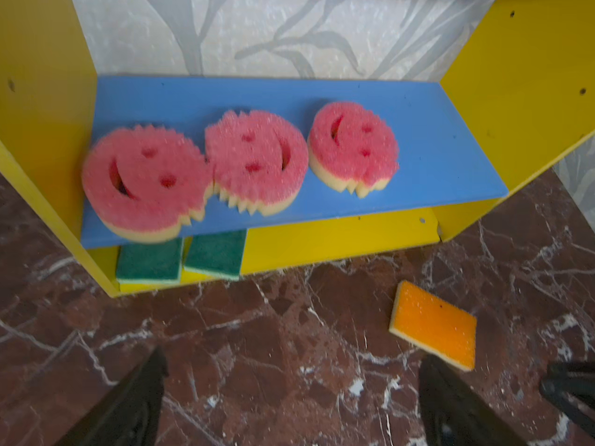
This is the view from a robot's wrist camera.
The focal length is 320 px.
Input: If I crop a thin strip at a time from the left side, which of the orange sponge at x=430, y=323 or the green sponge at x=215, y=252 stays in the picture longer?
Output: the orange sponge
Input: Suppose a toss meant for the orange sponge at x=430, y=323 hit the green sponge at x=215, y=252 instead. Did it go wide to the right or left of the target, as seen by the camera?
Output: left
